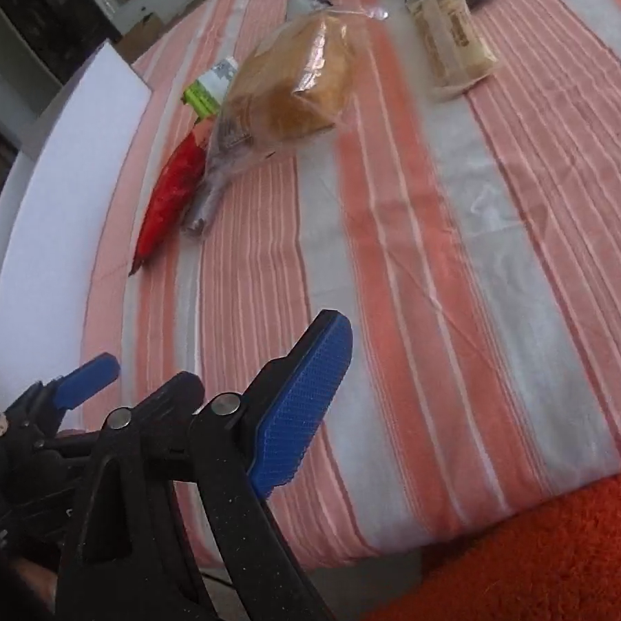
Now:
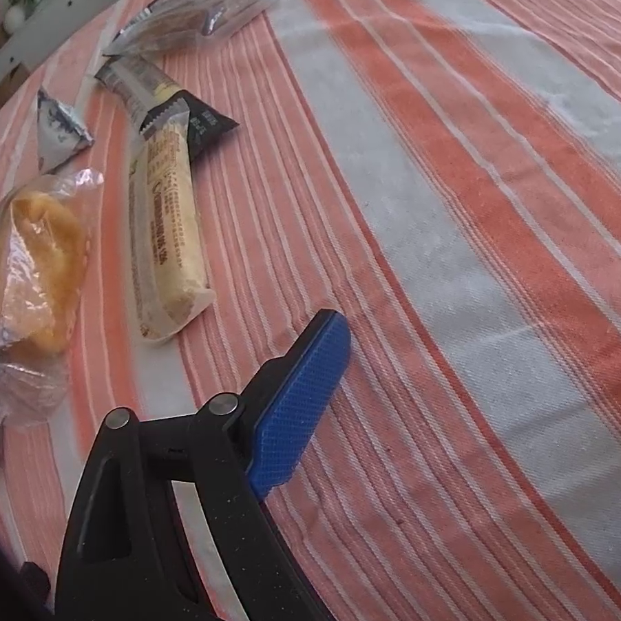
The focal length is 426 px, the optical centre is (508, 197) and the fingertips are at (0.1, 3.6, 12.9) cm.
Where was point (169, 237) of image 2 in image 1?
[469, 33]
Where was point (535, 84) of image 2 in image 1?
out of view
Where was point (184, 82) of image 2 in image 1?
out of view
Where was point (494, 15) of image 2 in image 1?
out of view
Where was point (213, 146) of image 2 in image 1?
[477, 4]
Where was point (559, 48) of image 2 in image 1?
out of view
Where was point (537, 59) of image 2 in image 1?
out of view
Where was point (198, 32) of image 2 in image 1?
out of view
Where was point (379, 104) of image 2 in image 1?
out of view
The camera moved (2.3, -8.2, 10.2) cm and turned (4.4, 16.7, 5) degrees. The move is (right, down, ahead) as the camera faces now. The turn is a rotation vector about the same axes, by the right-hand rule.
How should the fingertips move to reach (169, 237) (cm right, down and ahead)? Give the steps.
Same point in image 1: (469, 33)
Lens distortion: too large to triangulate
Depth: about 11.0 cm
Right of the camera: about -11.5 cm
Down from the camera: about 1.4 cm
Offset = (right, down, depth) - fingertips = (-11.5, 1.4, 11.0) - (0.1, 3.6, 12.9) = (-11.6, -2.2, -1.9) cm
Would the fingertips close on that exact spot? no
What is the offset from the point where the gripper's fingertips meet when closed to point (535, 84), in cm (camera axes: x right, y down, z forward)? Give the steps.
Same point in image 1: out of view, so can't triangulate
Depth: about 16.9 cm
Right of the camera = (x - centre x) * depth / focal length = (535 - 508) * 16.9 / 426 = 1.1 cm
Down from the camera = (y - centre y) * depth / focal length = (84 - 197) * 16.9 / 426 = -4.5 cm
Offset = (right, down, depth) - fingertips = (1.1, -4.5, 16.9) - (0.1, 3.6, 12.9) = (1.0, -8.1, 4.0) cm
Would the fingertips close on that exact spot? no
